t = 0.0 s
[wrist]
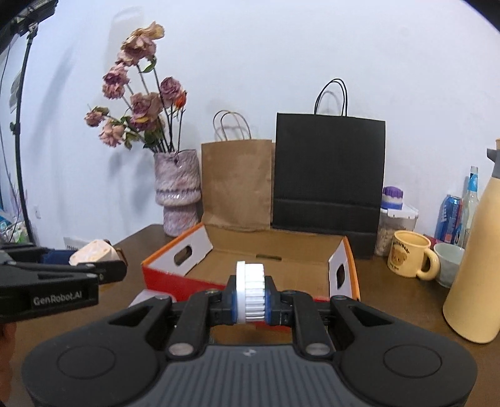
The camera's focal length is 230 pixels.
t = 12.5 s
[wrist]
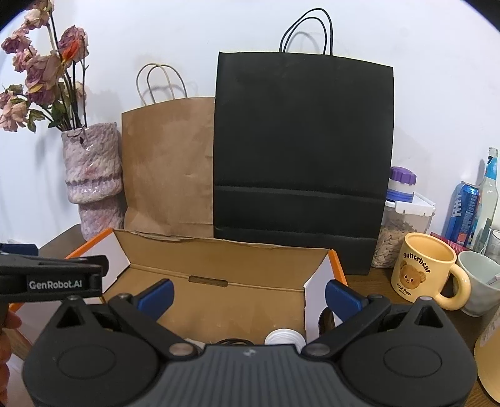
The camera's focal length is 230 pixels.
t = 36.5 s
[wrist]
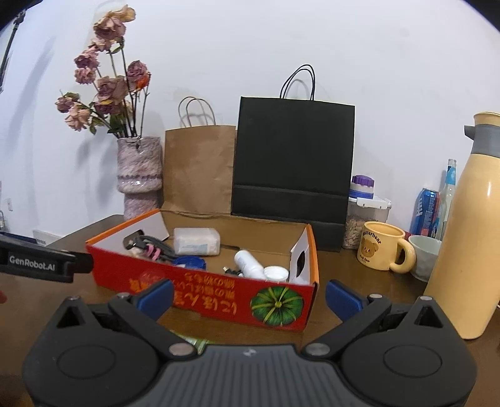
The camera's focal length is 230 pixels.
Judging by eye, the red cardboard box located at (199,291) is 27cm from the camera.
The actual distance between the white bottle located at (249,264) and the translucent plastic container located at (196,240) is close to 14cm.
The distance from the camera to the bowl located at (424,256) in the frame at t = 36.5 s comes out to 35cm.
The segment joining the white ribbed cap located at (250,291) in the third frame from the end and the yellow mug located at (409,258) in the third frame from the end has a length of 46cm.
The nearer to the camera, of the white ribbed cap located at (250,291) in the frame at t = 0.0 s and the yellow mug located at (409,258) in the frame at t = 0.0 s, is the white ribbed cap.
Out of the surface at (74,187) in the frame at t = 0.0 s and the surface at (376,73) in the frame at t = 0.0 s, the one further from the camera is the surface at (74,187) in the frame at t = 0.0 s.
